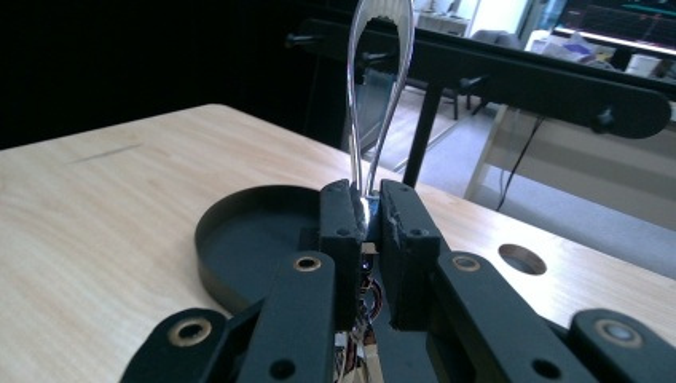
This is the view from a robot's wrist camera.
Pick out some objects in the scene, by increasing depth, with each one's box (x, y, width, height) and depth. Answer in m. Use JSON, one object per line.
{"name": "black metal rack", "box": [295, 18, 381, 169], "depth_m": 0.181}
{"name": "black round tray", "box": [195, 185, 125, 129], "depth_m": 0.328}

